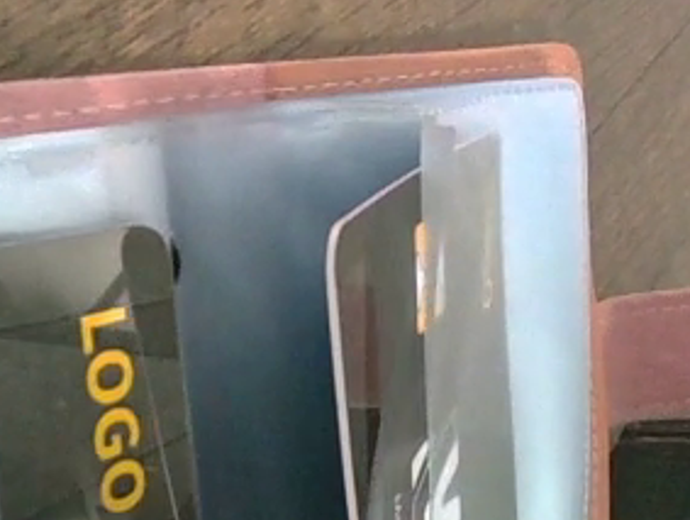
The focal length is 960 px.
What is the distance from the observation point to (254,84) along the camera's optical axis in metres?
0.097

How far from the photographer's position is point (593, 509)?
0.464 ft

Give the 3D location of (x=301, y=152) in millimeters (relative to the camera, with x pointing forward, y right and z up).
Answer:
(95, -4, 10)

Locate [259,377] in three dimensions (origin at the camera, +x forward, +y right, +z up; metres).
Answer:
(0.090, -0.008, -0.011)

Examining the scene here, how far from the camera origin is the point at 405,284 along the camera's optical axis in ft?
0.333

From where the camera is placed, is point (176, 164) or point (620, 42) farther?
point (620, 42)

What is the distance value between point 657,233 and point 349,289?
0.323 ft

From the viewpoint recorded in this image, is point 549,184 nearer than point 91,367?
No

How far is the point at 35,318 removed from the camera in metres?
0.064

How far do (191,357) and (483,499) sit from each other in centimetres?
5.1

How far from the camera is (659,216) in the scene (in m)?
0.174

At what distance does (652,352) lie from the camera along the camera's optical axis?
148 mm

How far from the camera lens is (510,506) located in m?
0.126

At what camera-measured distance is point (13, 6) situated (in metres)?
0.078

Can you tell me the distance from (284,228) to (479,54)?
48 millimetres

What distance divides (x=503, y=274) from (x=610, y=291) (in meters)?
0.046

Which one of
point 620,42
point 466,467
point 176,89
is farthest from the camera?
point 620,42

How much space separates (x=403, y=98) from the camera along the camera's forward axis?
0.108m

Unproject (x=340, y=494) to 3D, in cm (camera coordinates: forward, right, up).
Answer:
(9.6, 0.0, -2.4)

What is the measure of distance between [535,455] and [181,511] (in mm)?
71

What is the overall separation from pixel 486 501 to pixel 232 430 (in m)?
0.045

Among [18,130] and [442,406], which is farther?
[442,406]

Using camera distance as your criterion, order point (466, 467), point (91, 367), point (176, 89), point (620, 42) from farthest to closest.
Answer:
1. point (620, 42)
2. point (466, 467)
3. point (176, 89)
4. point (91, 367)
